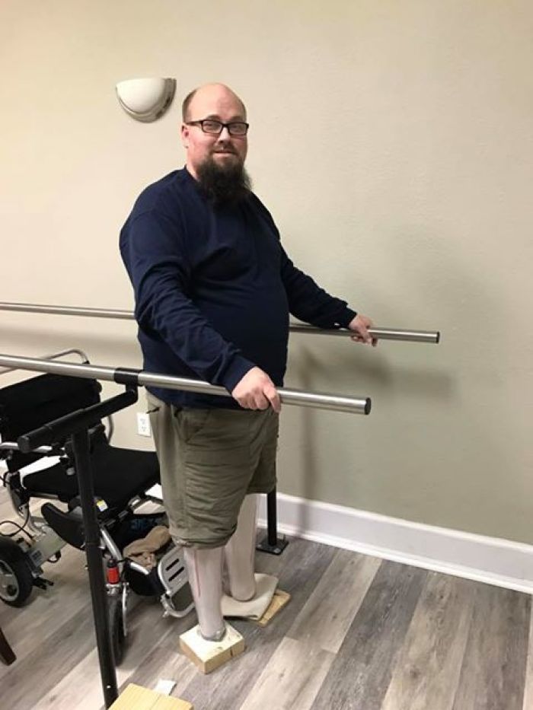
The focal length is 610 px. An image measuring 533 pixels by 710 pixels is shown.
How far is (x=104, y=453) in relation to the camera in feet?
6.91

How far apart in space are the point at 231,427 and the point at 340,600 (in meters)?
0.80

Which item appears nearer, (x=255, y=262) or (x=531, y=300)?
(x=255, y=262)

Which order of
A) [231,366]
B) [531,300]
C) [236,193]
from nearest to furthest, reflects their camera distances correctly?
[231,366], [236,193], [531,300]

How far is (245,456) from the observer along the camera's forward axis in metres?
1.57

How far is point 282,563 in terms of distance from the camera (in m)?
2.13

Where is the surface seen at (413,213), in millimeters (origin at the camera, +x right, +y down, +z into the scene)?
(445, -430, 1849)

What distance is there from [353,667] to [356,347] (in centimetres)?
96

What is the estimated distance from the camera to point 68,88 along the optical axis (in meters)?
2.28

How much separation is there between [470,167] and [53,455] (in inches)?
58.7

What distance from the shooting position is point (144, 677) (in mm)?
1651

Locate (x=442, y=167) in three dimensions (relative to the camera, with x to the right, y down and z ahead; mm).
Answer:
(513, -550, 1780)

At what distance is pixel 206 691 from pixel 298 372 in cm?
103

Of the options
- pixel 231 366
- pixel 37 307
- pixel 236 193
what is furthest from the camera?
pixel 37 307

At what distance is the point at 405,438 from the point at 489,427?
28 cm

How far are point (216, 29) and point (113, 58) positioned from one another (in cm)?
43

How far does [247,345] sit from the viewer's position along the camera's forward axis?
4.83ft

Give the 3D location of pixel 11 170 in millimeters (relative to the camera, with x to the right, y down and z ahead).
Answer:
(-1049, -759, 2508)

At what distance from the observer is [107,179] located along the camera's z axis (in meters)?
2.30

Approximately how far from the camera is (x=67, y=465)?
6.24 feet

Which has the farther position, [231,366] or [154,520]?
[154,520]

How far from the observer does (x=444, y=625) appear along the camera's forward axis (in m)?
1.81
